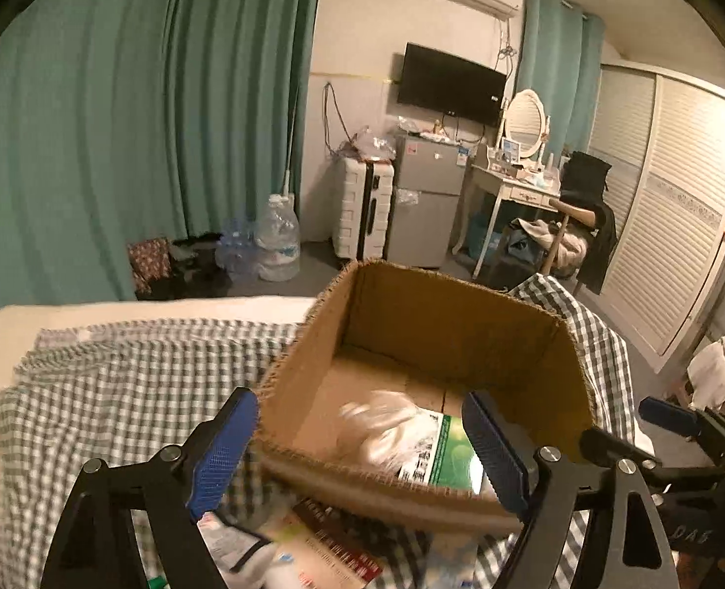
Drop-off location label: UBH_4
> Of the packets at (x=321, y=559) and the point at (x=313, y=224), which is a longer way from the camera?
The point at (x=313, y=224).
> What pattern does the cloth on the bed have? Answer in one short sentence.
The cloth has a dark and white checked pattern.
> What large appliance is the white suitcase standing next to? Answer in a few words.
A grey fridge
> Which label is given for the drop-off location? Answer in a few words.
UBH_4
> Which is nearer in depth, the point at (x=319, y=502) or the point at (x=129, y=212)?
The point at (x=319, y=502).
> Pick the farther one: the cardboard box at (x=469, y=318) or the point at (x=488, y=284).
The point at (x=488, y=284).
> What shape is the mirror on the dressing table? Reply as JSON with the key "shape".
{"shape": "oval"}
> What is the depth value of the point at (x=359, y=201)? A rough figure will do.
159 centimetres.
